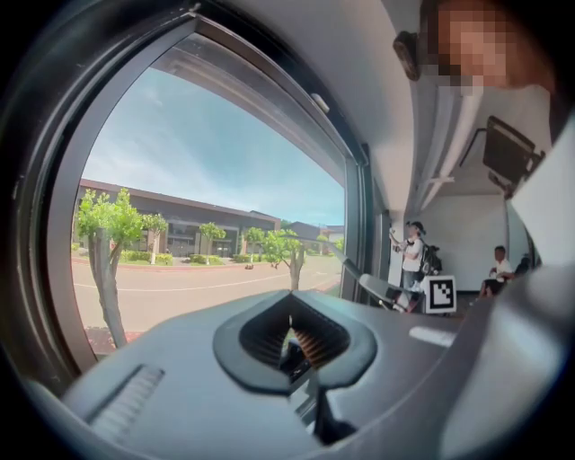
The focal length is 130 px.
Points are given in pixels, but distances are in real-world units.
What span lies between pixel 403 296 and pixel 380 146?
0.720 m

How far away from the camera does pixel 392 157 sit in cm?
63.0

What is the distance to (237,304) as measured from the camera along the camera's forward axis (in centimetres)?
8.0

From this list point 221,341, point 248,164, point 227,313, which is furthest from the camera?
point 248,164

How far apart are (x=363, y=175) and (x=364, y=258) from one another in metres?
0.379

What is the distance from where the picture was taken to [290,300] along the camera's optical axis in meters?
0.097

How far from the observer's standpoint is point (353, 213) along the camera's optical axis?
572 millimetres

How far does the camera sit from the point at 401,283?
2059 millimetres

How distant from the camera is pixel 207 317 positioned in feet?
0.202

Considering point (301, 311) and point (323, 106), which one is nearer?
point (301, 311)

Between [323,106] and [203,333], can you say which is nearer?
[203,333]

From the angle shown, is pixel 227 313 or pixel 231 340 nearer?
pixel 231 340

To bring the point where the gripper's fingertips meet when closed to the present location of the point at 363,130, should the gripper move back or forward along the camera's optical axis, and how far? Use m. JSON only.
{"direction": "forward", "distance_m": 0.386}

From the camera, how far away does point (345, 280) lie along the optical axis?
566 mm

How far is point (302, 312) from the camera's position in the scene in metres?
0.087

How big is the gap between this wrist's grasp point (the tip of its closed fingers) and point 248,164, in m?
0.340

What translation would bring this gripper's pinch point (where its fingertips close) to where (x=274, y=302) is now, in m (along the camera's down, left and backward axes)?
(-0.002, 0.017, 0.024)

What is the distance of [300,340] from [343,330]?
0.181ft

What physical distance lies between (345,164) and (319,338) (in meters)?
0.697

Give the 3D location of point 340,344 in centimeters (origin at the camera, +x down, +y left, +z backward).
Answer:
(6.4, -2.8, -5.8)

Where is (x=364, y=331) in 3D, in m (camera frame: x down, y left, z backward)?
(0.051, -0.037, -0.051)

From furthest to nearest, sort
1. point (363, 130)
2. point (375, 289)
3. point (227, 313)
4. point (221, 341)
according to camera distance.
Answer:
point (363, 130)
point (375, 289)
point (227, 313)
point (221, 341)

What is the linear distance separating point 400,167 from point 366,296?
2.670 ft

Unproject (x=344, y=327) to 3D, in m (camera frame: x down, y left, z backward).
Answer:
(0.051, -0.029, -0.057)

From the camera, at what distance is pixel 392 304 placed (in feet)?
0.644

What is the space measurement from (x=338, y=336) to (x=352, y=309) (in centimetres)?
1.9

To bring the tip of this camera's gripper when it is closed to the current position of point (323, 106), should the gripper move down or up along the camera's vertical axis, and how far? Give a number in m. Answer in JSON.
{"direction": "up", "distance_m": 0.387}
